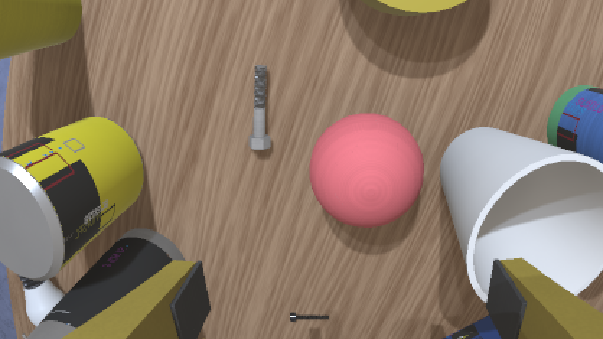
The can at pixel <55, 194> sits 16.1 centimeters from the gripper's fingertips.
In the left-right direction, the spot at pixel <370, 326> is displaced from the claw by 1.8 centimeters to the right.
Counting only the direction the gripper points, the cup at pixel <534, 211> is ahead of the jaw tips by 13.0 centimeters.
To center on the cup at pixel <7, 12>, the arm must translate left.
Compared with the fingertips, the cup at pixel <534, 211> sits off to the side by 12.0 centimeters to the right.
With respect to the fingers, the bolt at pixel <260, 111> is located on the left.
